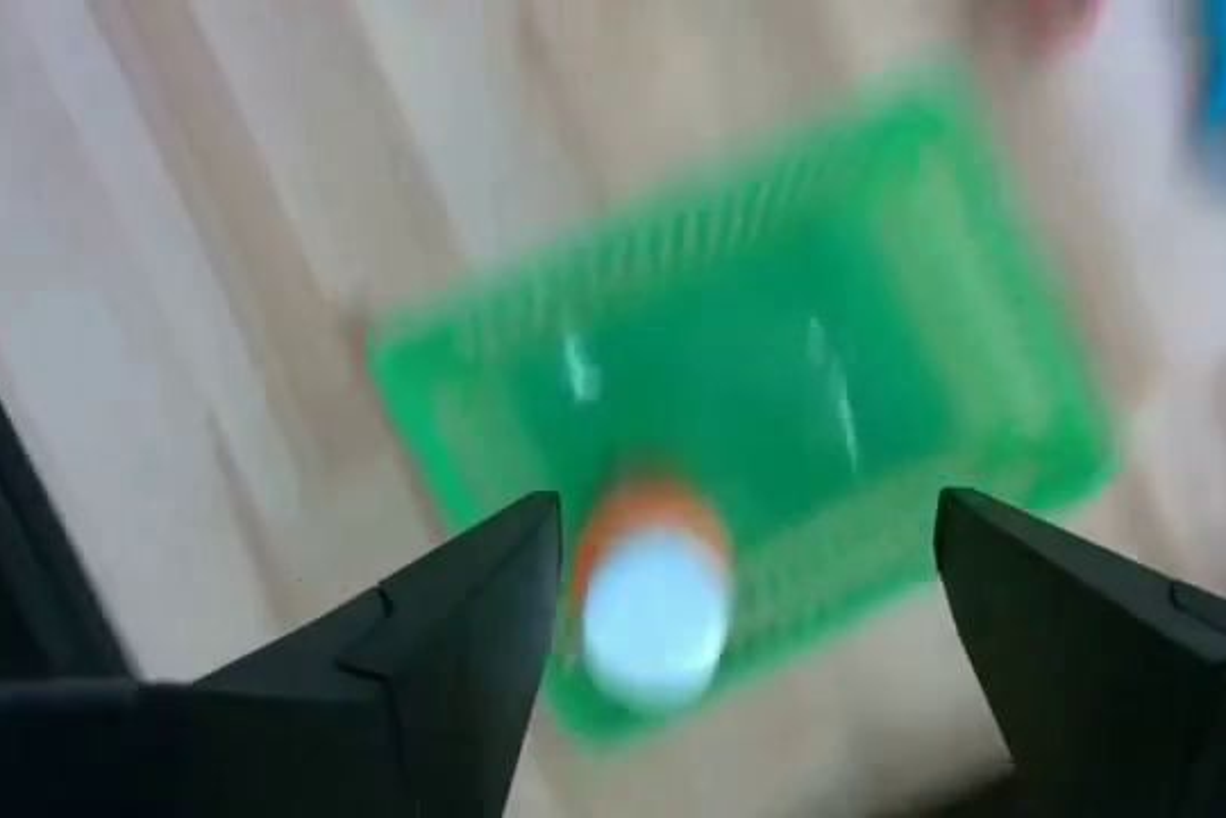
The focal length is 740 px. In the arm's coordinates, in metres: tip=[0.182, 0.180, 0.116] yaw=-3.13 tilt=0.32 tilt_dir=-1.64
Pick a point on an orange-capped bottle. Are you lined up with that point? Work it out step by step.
Orange-capped bottle: pixel (652, 596)
Going straight down, the gripper lands at: (717, 451)
Gap right in the picture ≈ -0.018 m
Gap up in the picture ≈ -0.018 m
Picture right, in the arm's axes = (cos(yaw), sin(yaw)) = (cos(-3.13), sin(-3.13)) = (-1.000, -0.012)
Picture up, in the arm's axes = (-sin(yaw), cos(yaw)) = (0.012, -1.000)
Move = gap right × picture right + gap up × picture up = -0.018 × (-1.000, -0.012) + (-0.018) × (0.012, -1.000) = (0.018, 0.018) m
New position = tip + move = (0.182, 0.180) + (0.018, 0.018) = (0.200, 0.198) m
Distance to move = √(0.018² + 0.018²) = 0.025 m
Lined up (within 0.02 m)? 0.025 ≥ 0.02, so no
